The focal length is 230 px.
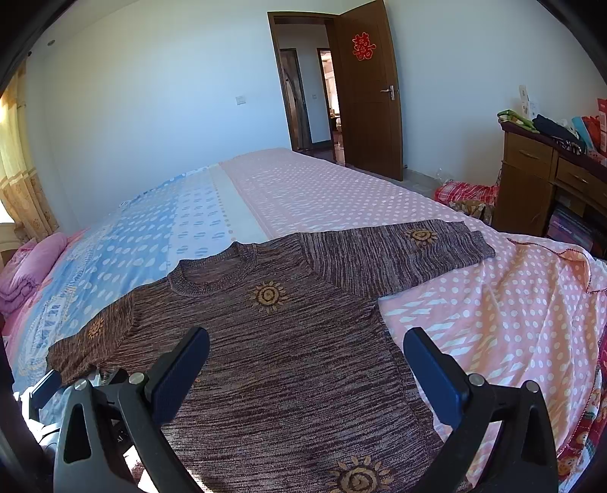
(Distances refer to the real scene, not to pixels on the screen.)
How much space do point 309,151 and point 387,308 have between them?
3916mm

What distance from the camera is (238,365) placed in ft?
0.768

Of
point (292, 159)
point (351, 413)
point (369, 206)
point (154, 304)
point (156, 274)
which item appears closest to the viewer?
point (351, 413)

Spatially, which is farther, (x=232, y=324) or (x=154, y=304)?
(x=154, y=304)

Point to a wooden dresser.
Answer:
(550, 182)

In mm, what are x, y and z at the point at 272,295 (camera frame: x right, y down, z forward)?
(-45, 47, 312)

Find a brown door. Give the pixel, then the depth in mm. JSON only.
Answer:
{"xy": [368, 99], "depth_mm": 1969}

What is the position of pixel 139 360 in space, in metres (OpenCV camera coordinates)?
(-0.229, 0.137, 0.240)

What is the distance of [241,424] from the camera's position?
0.178 metres

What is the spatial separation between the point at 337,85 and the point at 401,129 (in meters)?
1.105

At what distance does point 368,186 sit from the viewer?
0.584 meters

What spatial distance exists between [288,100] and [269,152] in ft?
4.386

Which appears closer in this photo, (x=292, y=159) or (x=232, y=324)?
(x=232, y=324)

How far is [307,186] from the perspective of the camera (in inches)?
24.75

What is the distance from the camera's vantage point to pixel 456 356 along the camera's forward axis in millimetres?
200

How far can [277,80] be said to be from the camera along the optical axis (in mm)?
1826

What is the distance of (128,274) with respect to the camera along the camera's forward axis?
0.426 metres

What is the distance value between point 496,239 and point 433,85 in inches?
74.68

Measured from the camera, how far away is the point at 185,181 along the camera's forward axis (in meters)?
1.039
